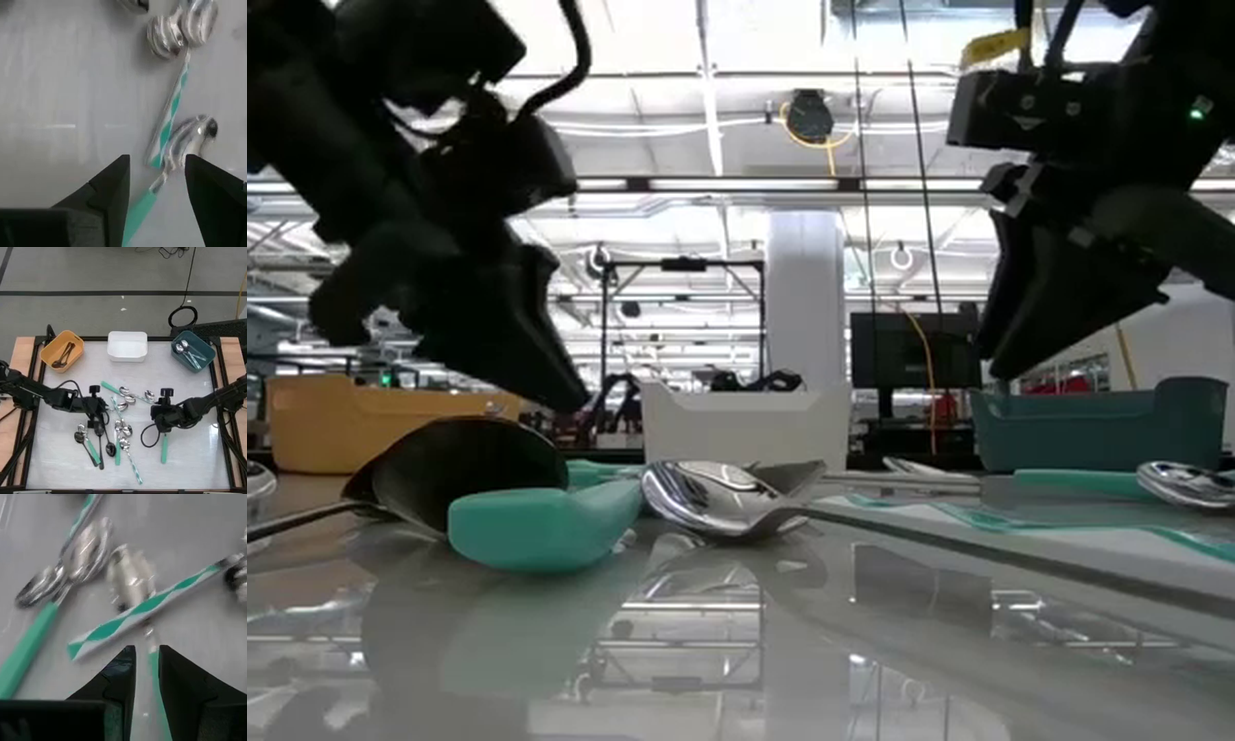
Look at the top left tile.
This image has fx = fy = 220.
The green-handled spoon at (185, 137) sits 8 cm from the gripper's fingertips.
